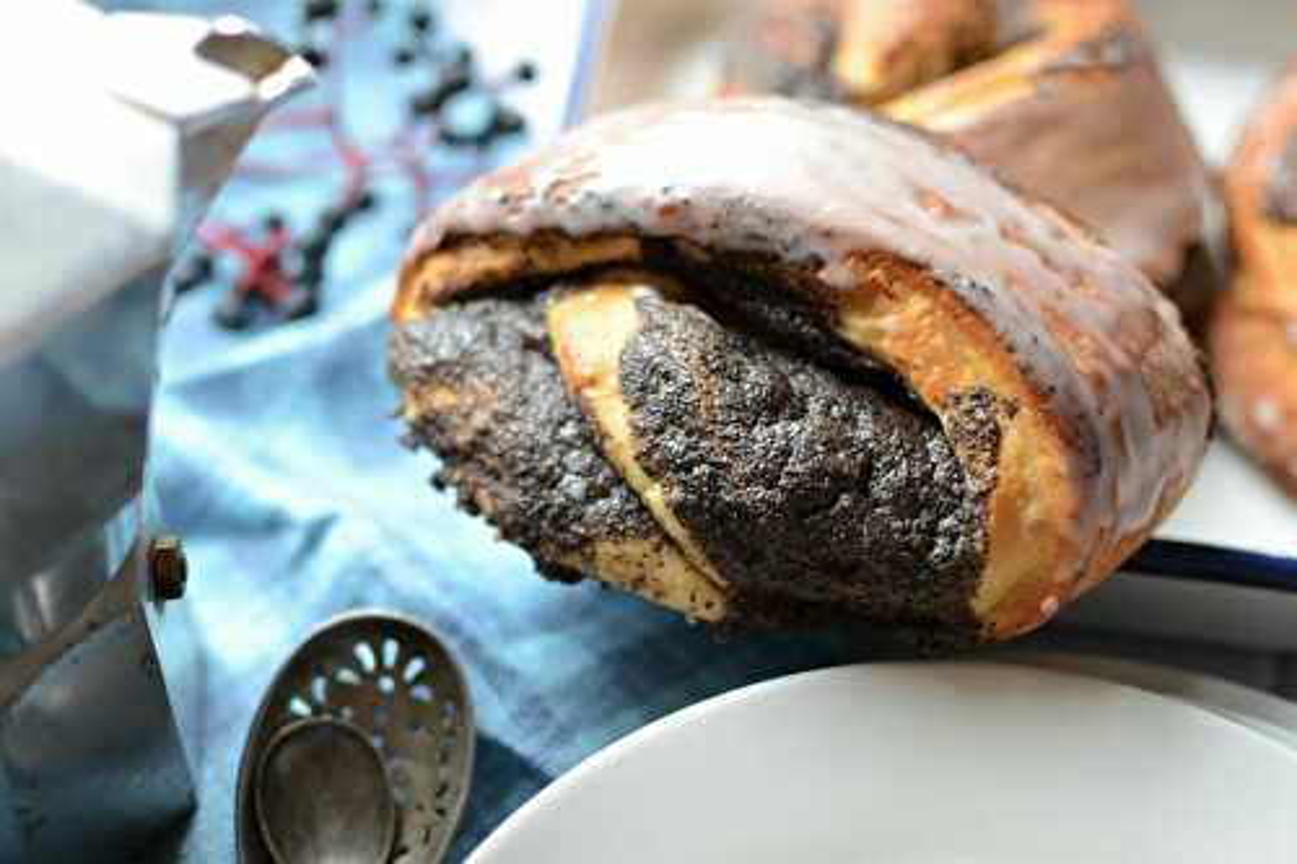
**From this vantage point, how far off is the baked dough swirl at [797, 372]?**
12.9 in

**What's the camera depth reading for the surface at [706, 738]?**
12.8 in

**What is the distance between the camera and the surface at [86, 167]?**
10.3 in

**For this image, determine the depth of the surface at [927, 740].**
13.0 in

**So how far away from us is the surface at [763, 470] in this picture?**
12.7 in

